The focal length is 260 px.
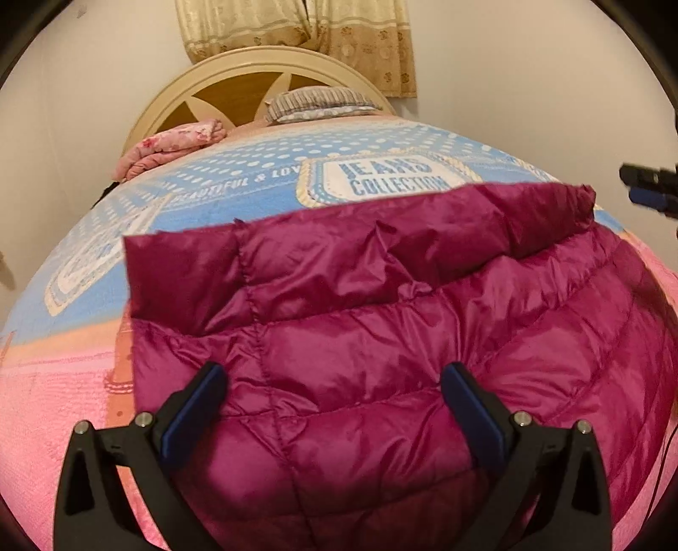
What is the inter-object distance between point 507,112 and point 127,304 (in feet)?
6.041

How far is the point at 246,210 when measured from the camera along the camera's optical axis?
34.8 cm

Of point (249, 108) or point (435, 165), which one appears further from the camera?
point (249, 108)

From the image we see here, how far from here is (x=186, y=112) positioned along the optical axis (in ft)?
3.637

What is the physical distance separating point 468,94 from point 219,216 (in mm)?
1892

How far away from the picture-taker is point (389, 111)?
1373mm

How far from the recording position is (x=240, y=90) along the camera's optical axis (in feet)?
3.696

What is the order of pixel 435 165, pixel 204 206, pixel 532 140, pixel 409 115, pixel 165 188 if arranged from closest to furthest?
pixel 204 206
pixel 435 165
pixel 165 188
pixel 532 140
pixel 409 115

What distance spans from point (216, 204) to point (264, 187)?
0.089m

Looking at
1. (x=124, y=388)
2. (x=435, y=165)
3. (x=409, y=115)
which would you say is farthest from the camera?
(x=409, y=115)

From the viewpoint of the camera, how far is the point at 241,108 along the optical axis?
120.7 cm

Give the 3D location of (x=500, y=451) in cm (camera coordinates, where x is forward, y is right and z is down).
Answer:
(5.5, 5.1, 4.9)

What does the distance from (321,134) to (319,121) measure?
1.349 ft

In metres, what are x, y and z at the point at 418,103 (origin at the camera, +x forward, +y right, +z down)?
(1.402, 0.607, -1.294)

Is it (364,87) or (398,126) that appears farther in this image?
(364,87)

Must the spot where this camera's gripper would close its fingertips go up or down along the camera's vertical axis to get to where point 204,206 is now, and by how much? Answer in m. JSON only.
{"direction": "up", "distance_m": 0.172}

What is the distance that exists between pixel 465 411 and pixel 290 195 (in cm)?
36.6

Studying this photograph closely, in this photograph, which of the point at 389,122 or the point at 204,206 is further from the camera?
the point at 389,122

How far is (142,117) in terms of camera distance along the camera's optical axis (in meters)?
1.009

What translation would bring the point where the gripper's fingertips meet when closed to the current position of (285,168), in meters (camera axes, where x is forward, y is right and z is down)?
(0.353, -0.093, -0.279)

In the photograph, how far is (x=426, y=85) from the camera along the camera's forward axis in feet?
4.296

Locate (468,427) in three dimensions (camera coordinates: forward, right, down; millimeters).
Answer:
(79, 52, 53)

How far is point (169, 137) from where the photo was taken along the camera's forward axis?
2.696ft

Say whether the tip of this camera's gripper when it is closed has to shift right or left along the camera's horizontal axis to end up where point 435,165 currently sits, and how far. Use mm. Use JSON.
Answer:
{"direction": "right", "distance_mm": 208}

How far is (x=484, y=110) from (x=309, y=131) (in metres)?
1.298

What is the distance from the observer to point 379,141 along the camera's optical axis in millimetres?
620

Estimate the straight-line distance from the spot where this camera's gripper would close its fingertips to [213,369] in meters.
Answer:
0.060
